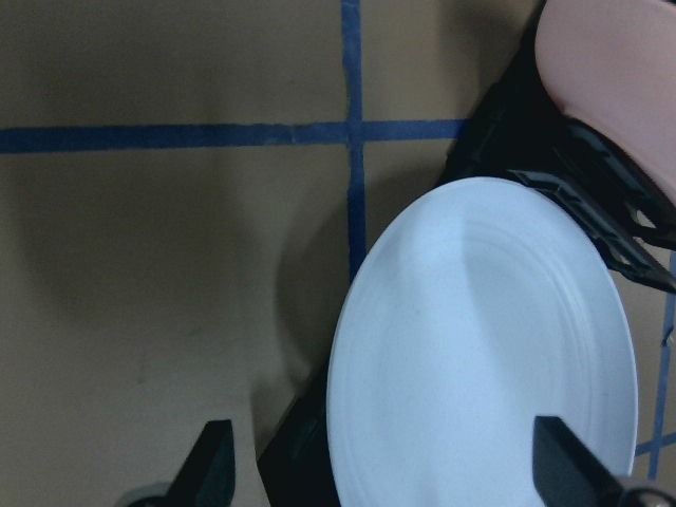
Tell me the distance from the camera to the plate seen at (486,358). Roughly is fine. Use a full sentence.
The camera sees the plate seen at (486,358) at a depth of 269 mm.

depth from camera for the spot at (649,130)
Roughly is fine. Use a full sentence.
Along the camera's viewing axis, the spot at (649,130) is 189 mm out.

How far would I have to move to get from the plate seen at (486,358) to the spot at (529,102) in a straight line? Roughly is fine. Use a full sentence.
From the plate seen at (486,358) to the spot at (529,102) it is 137 mm.

